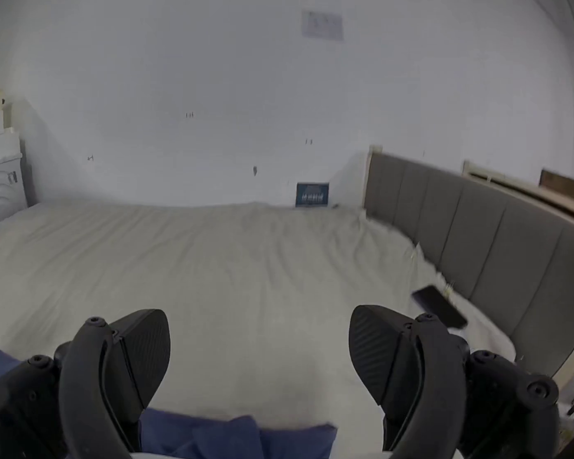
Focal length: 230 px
(1) Measure point x=372, y=155 to point x=410, y=297, straight line. Answer in m.
Solution: 0.790
(2) Okay, how far behind point x=72, y=326 does point x=238, y=71 sit in m?
Solution: 0.611
(3) How far is point x=372, y=155 from where the picture was taken in m?
Solution: 1.105
(4) Which of point x=446, y=112 and point x=410, y=297 is at the front, depth-wise?
Solution: point x=410, y=297
